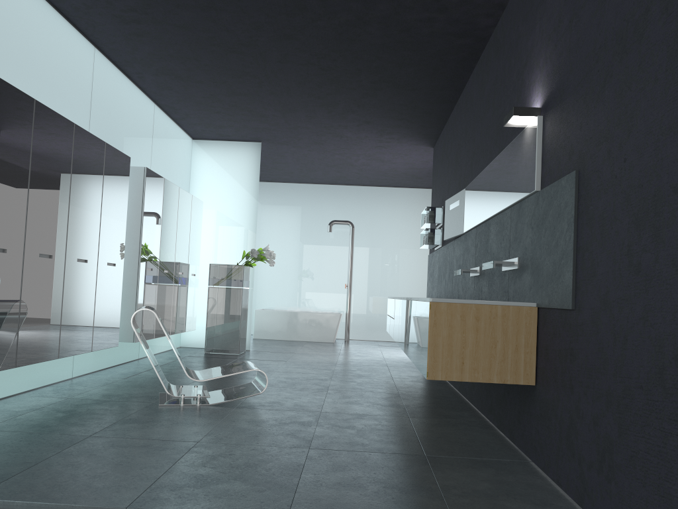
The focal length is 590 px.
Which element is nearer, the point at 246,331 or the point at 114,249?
the point at 114,249

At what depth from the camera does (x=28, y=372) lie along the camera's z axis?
5.68 m

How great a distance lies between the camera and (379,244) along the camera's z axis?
14.3 metres

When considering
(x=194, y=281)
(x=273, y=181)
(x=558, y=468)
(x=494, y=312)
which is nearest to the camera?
(x=558, y=468)

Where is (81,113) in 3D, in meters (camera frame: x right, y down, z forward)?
(-2.85, -1.70, 6.48)

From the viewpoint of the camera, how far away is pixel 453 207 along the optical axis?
7413 mm

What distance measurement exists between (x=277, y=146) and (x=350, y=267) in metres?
3.75

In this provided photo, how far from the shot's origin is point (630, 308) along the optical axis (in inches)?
105

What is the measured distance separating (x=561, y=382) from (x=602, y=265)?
0.86 m

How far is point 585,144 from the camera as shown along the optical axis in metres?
3.30

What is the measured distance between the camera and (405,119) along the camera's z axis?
895cm

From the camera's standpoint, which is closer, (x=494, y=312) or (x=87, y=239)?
(x=494, y=312)

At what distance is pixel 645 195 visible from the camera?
101 inches

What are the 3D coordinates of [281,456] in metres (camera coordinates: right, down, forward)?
(-0.37, 1.24, 3.84)

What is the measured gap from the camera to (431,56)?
21.5 ft

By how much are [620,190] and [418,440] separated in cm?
247

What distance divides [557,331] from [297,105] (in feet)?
19.5

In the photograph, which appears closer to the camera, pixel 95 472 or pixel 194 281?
pixel 95 472

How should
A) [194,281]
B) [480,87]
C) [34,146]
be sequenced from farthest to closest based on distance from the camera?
[194,281], [480,87], [34,146]

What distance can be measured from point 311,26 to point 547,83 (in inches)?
112

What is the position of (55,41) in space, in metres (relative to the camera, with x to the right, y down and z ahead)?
(-2.84, -2.26, 5.89)

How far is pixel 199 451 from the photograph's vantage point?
3.87 metres

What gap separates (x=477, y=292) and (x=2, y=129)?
14.6 feet
